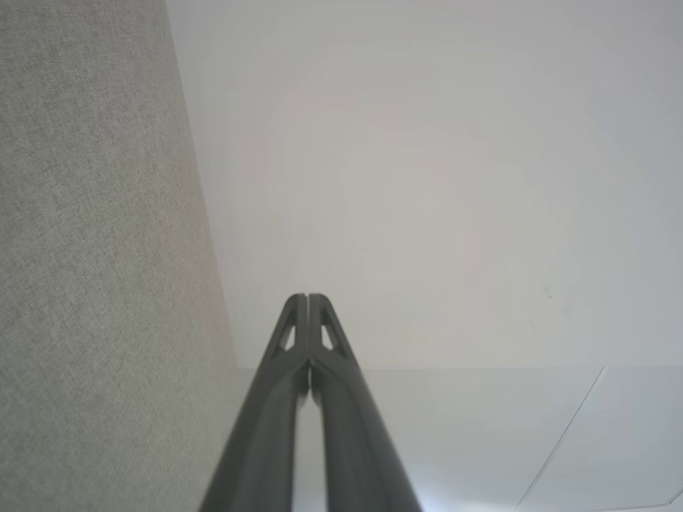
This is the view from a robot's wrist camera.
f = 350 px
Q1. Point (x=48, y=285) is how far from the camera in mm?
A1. 155

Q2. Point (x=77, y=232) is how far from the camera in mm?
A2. 176

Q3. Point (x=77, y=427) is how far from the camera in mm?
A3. 170

